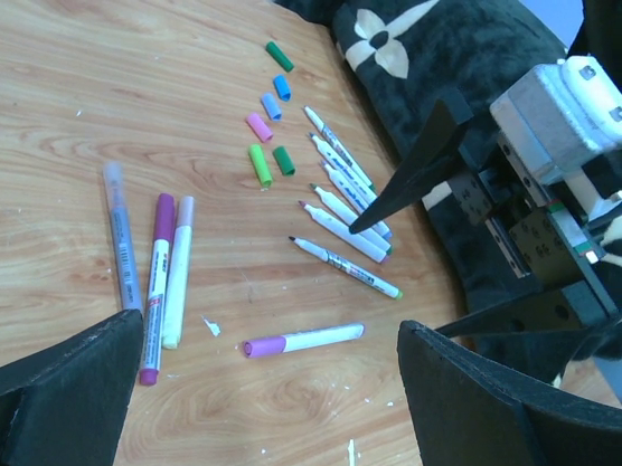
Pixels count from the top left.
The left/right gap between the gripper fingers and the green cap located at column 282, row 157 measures 0.6 cm to the right.
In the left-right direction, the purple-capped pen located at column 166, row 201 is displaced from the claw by 7.9 cm to the left.
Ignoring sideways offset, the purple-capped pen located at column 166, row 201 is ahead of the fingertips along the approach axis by 16.1 cm.
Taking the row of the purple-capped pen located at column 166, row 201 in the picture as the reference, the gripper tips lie below it.
